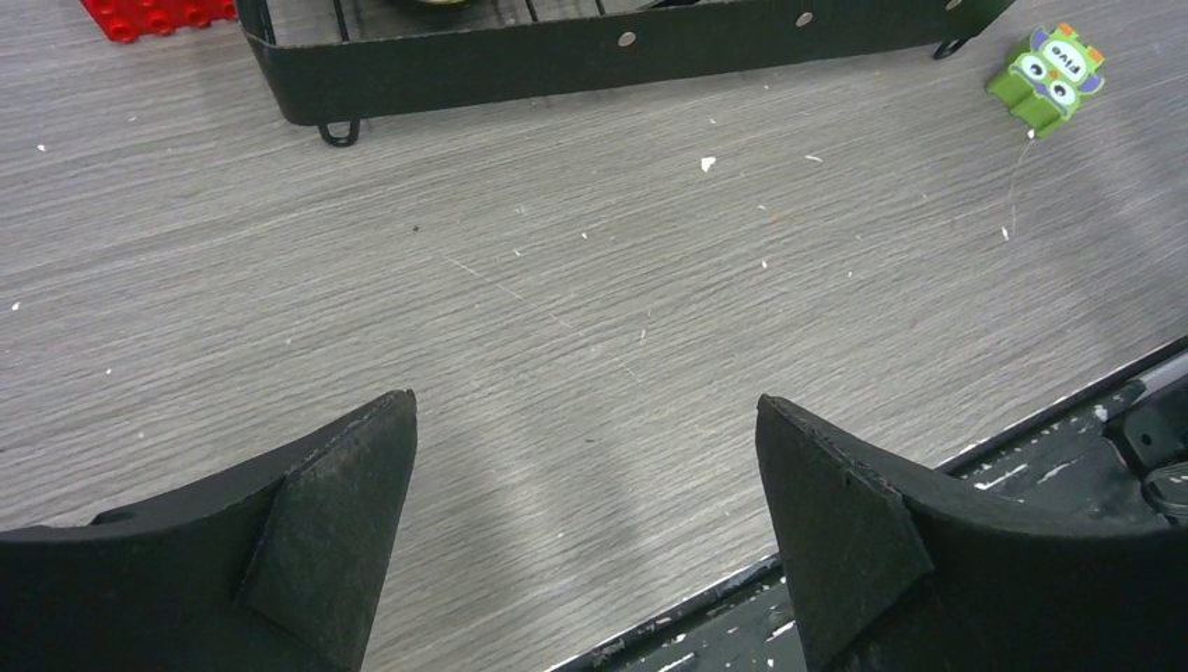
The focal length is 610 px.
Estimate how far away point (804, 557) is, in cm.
11.5
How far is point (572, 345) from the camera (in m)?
0.281
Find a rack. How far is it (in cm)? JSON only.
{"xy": [538, 52], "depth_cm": 26.2}
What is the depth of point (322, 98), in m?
0.250
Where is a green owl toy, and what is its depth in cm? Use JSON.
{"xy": [1050, 77], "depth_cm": 36.8}
